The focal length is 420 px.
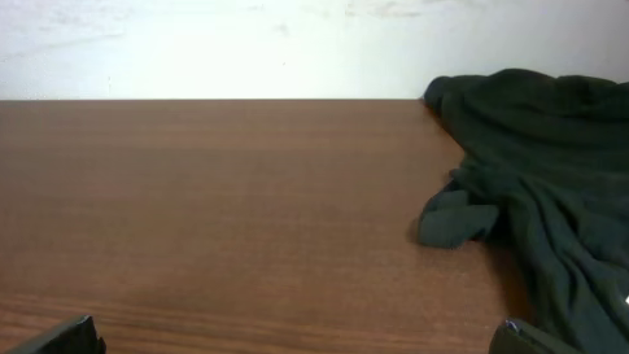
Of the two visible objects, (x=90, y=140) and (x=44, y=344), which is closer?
(x=44, y=344)

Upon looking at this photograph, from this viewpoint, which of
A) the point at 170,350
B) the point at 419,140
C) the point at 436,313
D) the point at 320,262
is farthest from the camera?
the point at 419,140

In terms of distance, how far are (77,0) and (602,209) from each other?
0.65 m

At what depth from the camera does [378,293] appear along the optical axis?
0.30 meters

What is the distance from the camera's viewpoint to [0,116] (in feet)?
1.94

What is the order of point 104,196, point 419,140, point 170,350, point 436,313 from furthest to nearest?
point 419,140 > point 104,196 > point 436,313 > point 170,350

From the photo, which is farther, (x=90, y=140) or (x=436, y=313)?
(x=90, y=140)

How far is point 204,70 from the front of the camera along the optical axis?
0.60 m

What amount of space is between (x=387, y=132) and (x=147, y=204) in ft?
0.94

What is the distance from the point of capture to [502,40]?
22.00 inches

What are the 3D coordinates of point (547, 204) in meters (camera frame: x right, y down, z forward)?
(0.179, 0.021, 0.331)

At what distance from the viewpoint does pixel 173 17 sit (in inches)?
22.13

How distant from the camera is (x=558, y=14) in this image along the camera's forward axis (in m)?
0.54

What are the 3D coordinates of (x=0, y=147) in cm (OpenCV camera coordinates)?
(-39.6, -3.8, 50.8)

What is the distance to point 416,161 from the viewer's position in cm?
45.6

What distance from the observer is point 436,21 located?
0.55m

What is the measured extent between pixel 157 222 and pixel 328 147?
209 mm

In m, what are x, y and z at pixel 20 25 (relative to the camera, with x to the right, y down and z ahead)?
(-0.419, -0.216, 0.578)

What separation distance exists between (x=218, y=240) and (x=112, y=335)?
110 mm

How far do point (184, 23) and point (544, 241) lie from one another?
500 millimetres

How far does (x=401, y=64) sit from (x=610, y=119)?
0.816ft

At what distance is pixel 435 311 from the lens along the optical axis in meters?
0.29

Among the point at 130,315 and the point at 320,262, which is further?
the point at 320,262
